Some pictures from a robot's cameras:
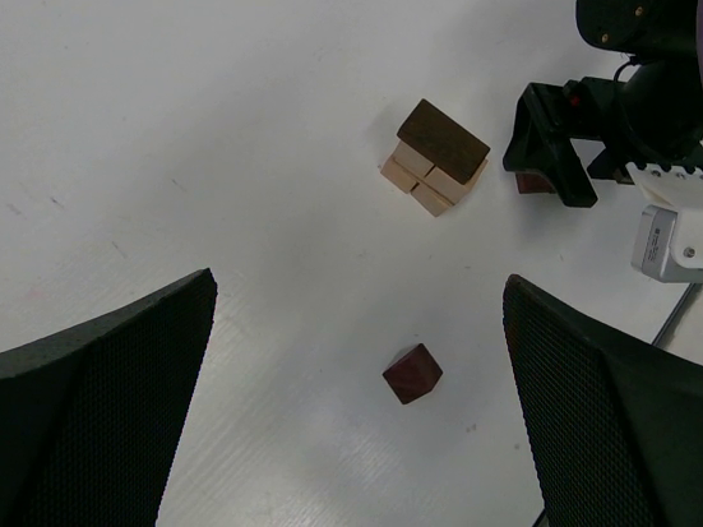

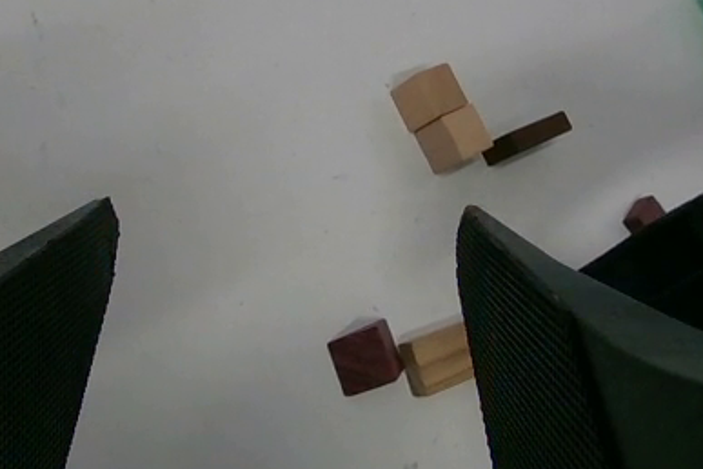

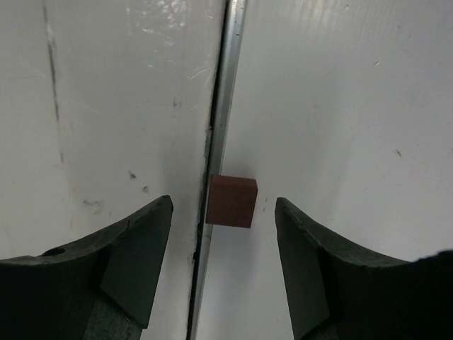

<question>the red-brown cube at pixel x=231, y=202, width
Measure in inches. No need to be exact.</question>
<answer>1 inch</answer>
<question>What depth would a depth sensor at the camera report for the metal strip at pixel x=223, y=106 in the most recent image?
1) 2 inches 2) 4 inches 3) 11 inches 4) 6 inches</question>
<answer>4</answer>
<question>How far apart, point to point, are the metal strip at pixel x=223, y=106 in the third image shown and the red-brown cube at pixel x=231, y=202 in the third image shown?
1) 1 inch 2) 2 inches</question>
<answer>2</answer>
